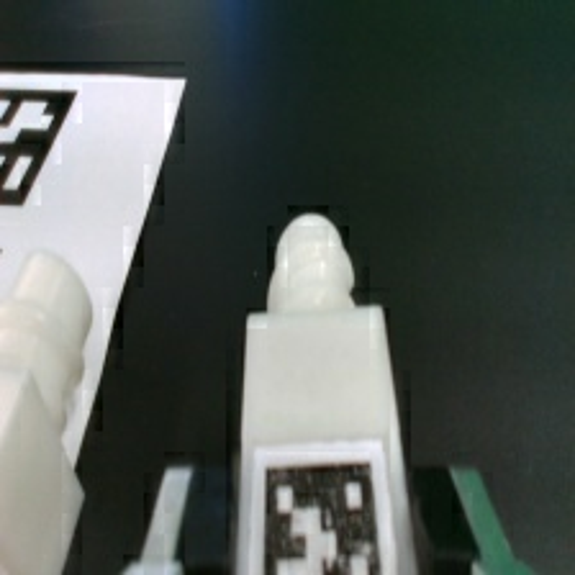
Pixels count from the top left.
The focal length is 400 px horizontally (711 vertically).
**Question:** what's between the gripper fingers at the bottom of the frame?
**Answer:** white part with a rounded tip

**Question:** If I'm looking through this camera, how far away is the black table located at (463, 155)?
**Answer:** 6.6 in

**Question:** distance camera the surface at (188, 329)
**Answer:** 5.1 in

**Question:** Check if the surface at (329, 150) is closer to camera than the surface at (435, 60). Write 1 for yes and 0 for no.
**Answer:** 1

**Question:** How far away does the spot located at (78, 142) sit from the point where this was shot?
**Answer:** 6.9 in

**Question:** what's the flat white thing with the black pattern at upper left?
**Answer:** sheet printed with a marker

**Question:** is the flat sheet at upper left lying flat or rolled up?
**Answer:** lying flat

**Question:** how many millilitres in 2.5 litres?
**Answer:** 2500 ml

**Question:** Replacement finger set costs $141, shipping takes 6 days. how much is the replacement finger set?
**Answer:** $141

